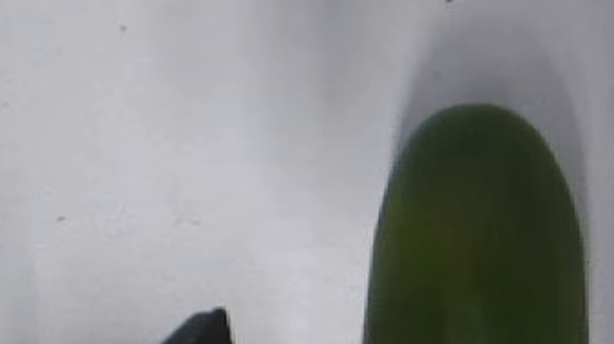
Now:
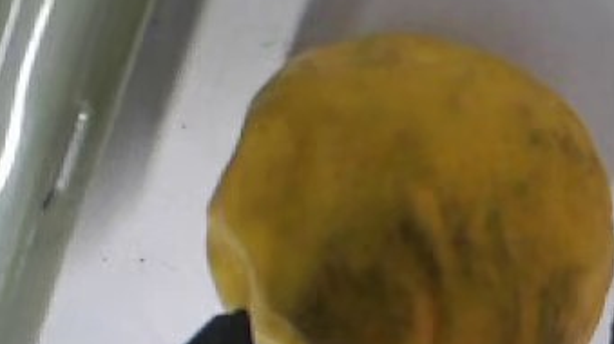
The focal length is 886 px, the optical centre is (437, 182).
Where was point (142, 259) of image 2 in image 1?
out of view
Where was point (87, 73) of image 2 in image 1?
out of view
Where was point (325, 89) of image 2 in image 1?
out of view
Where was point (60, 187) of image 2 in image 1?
out of view
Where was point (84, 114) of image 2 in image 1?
out of view
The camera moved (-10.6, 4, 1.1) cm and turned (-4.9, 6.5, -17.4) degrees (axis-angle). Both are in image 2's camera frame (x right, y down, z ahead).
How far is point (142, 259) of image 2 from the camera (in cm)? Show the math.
Same point in image 1: out of view, so can't triangulate
Depth: about 19.9 cm
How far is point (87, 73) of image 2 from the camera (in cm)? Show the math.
Same point in image 1: out of view, so can't triangulate
Depth: about 13.4 cm
